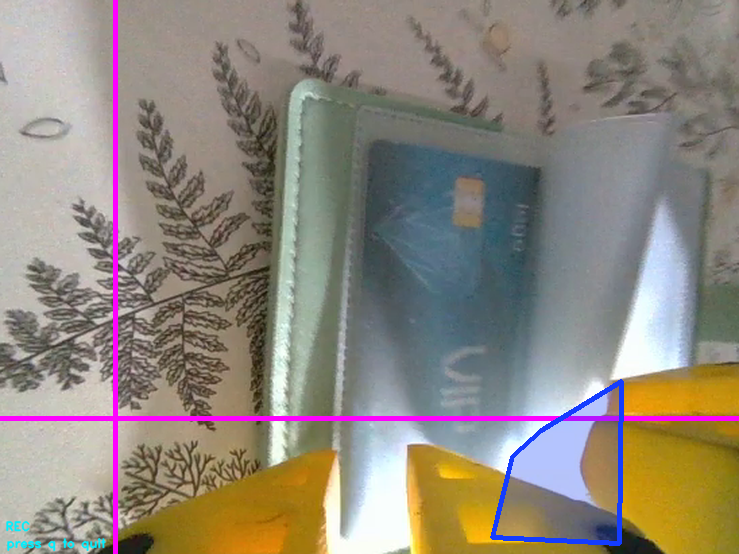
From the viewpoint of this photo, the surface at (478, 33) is 13.1 cm away.
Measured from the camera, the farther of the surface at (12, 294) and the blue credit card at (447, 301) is the blue credit card at (447, 301).
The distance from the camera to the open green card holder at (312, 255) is 11.0 cm.
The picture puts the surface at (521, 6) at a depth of 13.9 cm.
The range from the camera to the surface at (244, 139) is 10.2 cm.
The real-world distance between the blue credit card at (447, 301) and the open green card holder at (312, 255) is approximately 3.7 cm.
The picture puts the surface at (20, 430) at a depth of 8.5 cm.
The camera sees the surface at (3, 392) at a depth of 8.3 cm.
